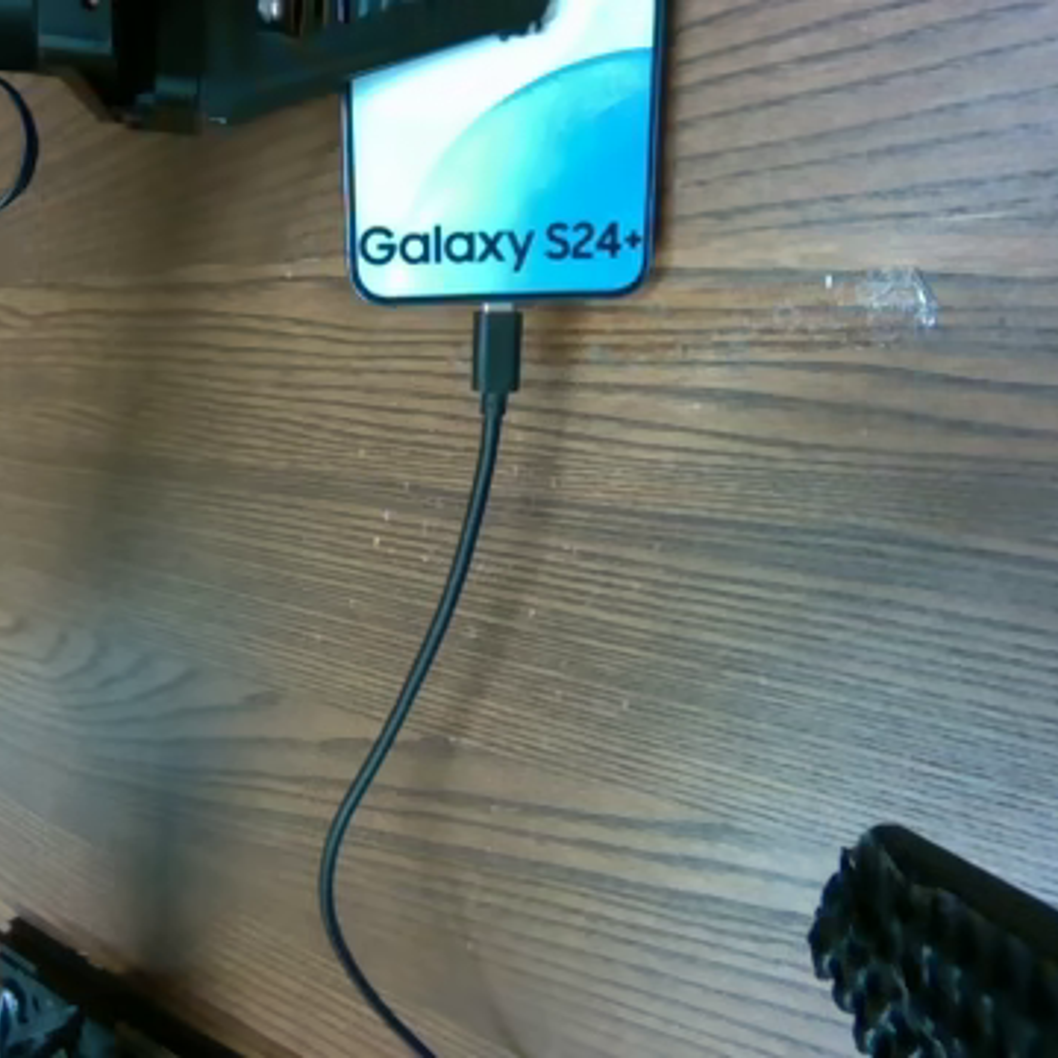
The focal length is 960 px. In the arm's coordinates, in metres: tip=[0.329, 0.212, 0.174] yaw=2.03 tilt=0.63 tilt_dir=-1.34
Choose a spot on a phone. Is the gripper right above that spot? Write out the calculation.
Phone: at (498, 130)
Going straight down, the gripper lands at: (821, 496)
Offset right in the picture ~ -0.079 m
Offset up in the picture ~ 0.086 m
Picture right, in the arm's axes = (cos(yaw), sin(yaw)) = (cos(2.03), sin(2.03)) = (-0.443, 0.896)
Picture up, in the arm's axes = (-sin(yaw), cos(yaw)) = (-0.896, -0.443)
Move = offset right * picture right + offset up * picture up = -0.079 * (-0.443, 0.896) + 0.086 * (-0.896, -0.443) = (-0.042, -0.109) m
New position = tip + move = (0.329, 0.212) + (-0.042, -0.109) = (0.287, 0.103) m
Distance to move = sqrt((-0.042)**2 + (-0.109)**2) = 0.117 m
Lined up (within 0.02 m)? 0.117 >= 0.02, so no
